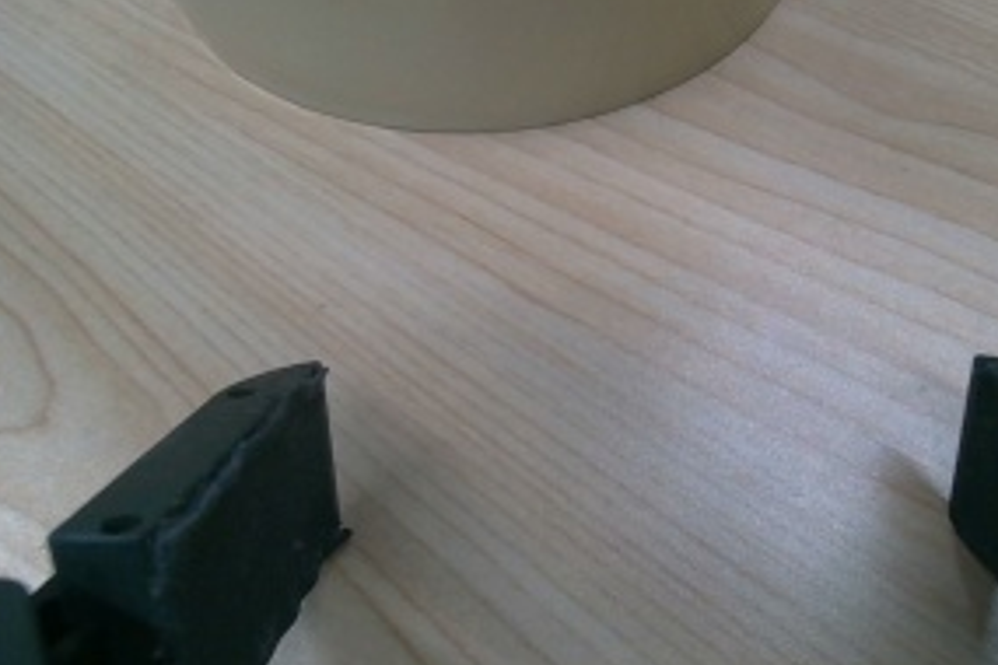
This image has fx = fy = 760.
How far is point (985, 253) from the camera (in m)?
0.122
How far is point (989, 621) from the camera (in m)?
0.095
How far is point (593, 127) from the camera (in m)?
0.134
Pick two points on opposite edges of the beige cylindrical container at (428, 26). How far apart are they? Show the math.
Physical size ≈ 10.0 cm
Edges: (197, 26), (754, 26)
Size in the image = 754 - 197 = 557 px
